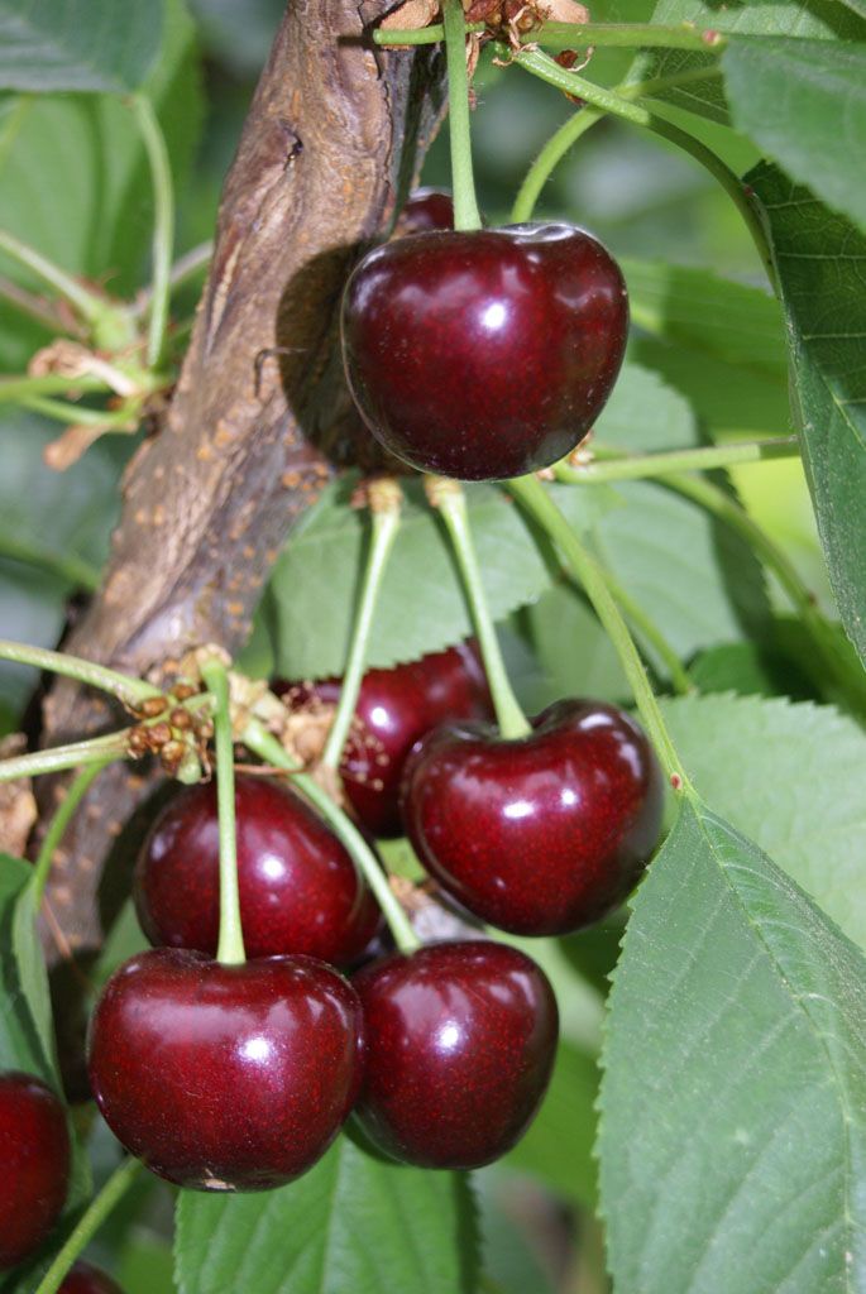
The cherry seen at (483,345) and the surface at (453,1052) differ in depth, and the closer of them is the cherry seen at (483,345).
Between the surface at (62,710) and the surface at (228,1107), the greater distance from the camera belongs to the surface at (62,710).
Out of the green stem seen at (583,36) and the surface at (6,818), closest to the camera is the green stem seen at (583,36).
The image puts the green leaf seen at (823,372) at a depth of 199 millimeters.
The actual distance between the surface at (62,710) and the green stem seen at (583,36) is close to 107 millimeters.
The vector from the cherry seen at (483,345) to the surface at (228,1107) has a length of 76 millimeters.
Going straight from the green leaf seen at (823,372) to the surface at (6,818) covers 114 millimeters.
